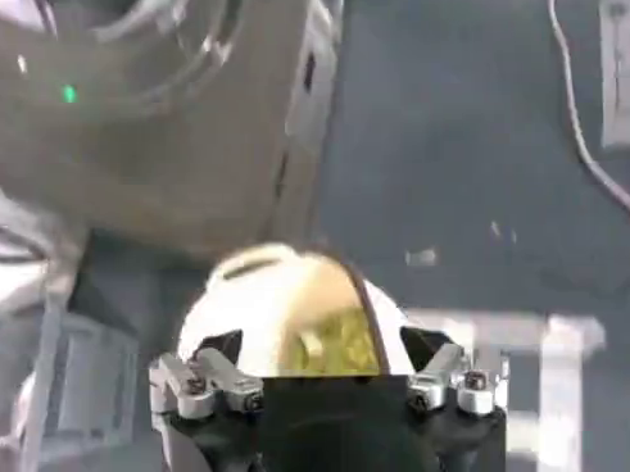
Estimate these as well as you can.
- depth at the surface at (276,258): 47 cm
- closer: the surface at (598,309) or the surface at (454,60): the surface at (598,309)
- farther of the surface at (593,210) and the surface at (19,291): the surface at (19,291)
- estimated depth of the surface at (226,246): 55 cm
- the surface at (19,291) / the surface at (226,246) distance: 63 cm
- sensor-to-surface at (214,207) distance: 54 cm
- Euclidean distance the surface at (214,207) to the surface at (276,258): 13 cm
